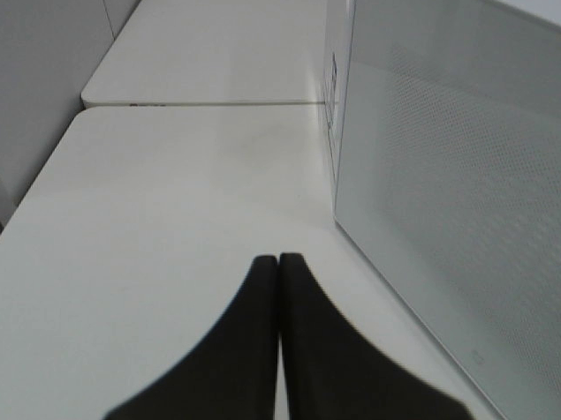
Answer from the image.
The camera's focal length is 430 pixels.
From this vantage point, how far off is the door @ 457,191? (Unit: centimeters) Round it.
Answer:
I'd estimate 28 cm.
camera distance: pixel 80,48 less than pixel 348,55? (Y/N)
Answer:
N
is pixel 539,259 closer than 10 cm to the camera
(Y/N)
Answer:
N
Is pixel 30,213 nearer to the camera than pixel 116,30, or the other way round?
Answer:
Pretty sure it's pixel 30,213.
